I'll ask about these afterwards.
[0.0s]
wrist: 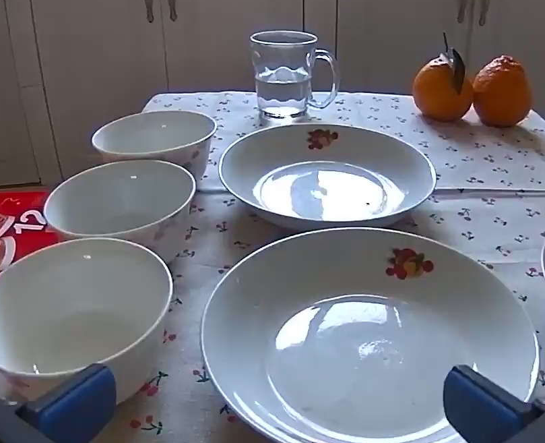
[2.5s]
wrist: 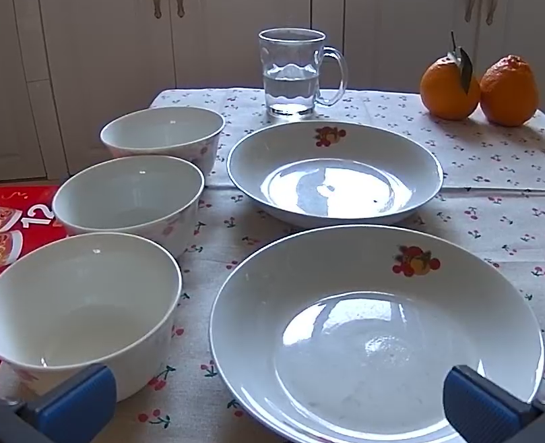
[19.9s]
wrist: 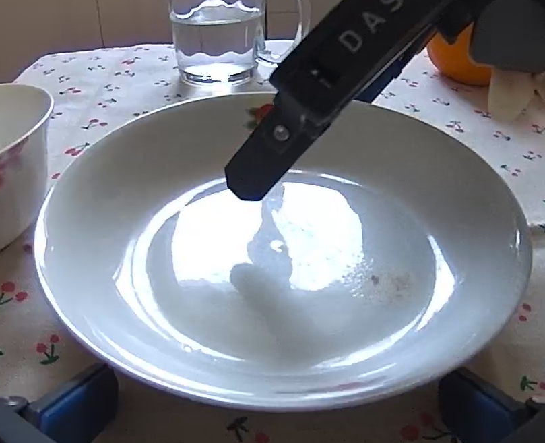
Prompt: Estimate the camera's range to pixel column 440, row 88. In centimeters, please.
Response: 36.5 cm

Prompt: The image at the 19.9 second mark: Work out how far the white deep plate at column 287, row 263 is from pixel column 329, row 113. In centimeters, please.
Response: 7.3 cm

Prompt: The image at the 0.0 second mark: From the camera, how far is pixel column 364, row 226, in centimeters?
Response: 34.7 cm

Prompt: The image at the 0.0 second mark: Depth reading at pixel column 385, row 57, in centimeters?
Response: 130.2 cm

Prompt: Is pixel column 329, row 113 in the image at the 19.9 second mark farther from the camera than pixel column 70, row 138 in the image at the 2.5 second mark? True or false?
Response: false

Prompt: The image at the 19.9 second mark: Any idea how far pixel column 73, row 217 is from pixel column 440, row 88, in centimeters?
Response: 29.5 cm

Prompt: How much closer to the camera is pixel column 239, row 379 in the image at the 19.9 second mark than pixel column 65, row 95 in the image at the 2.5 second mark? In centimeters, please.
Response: 119.9 cm

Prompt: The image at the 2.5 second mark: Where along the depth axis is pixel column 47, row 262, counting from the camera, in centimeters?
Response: 27.6 cm

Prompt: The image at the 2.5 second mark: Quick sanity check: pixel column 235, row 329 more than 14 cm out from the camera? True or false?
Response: true

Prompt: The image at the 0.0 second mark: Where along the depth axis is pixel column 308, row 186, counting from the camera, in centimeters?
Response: 44.8 cm

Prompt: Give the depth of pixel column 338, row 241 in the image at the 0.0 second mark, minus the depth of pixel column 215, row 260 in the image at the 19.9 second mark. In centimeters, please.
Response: 14.0 cm

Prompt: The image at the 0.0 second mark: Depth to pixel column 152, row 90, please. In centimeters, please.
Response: 133.9 cm

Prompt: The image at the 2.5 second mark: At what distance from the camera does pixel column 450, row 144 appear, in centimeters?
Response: 54.1 cm

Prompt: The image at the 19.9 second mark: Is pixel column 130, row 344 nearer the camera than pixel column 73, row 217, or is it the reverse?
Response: pixel column 130, row 344

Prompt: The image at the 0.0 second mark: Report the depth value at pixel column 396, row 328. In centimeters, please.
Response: 28.9 cm

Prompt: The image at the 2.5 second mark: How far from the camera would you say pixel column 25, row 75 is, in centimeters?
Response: 130.2 cm

